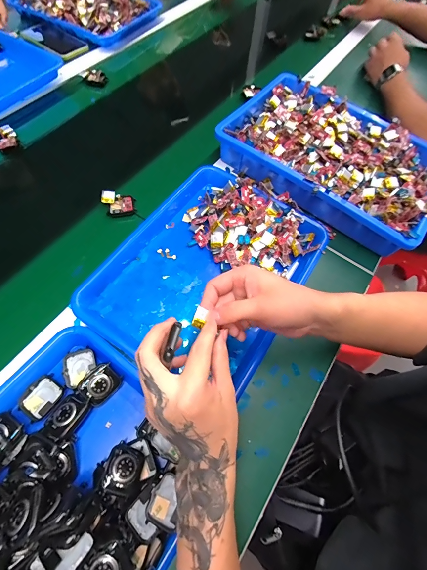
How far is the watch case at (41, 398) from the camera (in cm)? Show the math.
Edge pixels: (55, 381), (26, 414)
Physical size ≈ 5.1 cm
Size in the image = √((55 - 26)² + (414 - 381)²) = 44 px
Focal length ≈ 280 px
Depth = focal length · physical size / size in the image = 280 · 5.1 / 44 = 32.5 cm
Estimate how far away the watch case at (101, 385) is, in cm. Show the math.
Edge pixels: (113, 370), (85, 399)
Physical size ≈ 4.8 cm
Size in the image = √((113 - 85)² + (399 - 370)²) = 40 px
Depth = focal length · physical size / size in the image = 280 · 4.8 / 40 = 33.6 cm
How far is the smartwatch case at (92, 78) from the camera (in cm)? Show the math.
Edge pixels: (81, 77), (108, 78)
Physical size ≈ 5.9 cm
Size in the image = √((108 - 81)² + (78 - 77)²) = 27 px
Depth = focal length · physical size / size in the image = 280 · 5.9 / 27 = 61.2 cm
